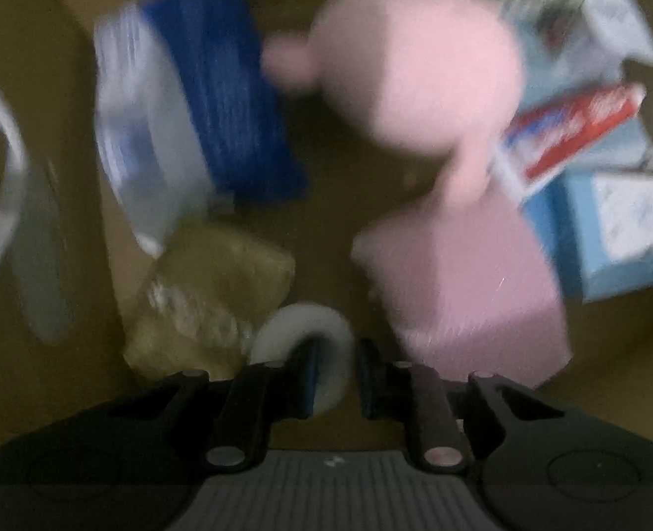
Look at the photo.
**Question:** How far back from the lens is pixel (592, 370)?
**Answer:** approximately 19.1 cm

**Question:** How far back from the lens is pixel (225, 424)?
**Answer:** approximately 6.6 cm

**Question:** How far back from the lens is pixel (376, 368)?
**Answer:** approximately 9.8 cm

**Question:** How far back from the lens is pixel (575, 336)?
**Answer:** approximately 19.3 cm

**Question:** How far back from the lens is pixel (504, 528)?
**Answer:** approximately 3.8 cm

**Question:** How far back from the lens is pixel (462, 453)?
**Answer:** approximately 5.6 cm

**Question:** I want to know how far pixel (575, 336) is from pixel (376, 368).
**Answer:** approximately 17.6 cm

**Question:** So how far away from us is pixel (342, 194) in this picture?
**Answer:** approximately 17.5 cm

